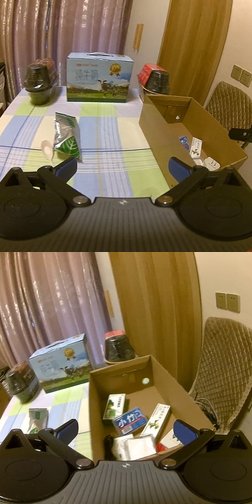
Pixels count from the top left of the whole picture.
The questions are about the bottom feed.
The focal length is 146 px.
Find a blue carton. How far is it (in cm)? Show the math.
Location: (129, 422)
Opposite edges: (116, 429), (143, 414)
Size in pixels = sqrt((143 - 116)^2 + (429 - 414)^2) = 31 px
Physical size ≈ 8.4 cm
Distance = focal length * physical size / size in pixels = 146 * 8.4 / 31 = 39.6 cm
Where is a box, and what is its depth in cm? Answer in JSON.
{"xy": [166, 377], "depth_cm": 38.7}
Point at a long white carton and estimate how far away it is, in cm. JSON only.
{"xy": [156, 422], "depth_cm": 37.3}
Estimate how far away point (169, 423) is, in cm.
39.3
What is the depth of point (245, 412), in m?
0.579
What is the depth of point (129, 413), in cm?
38.3
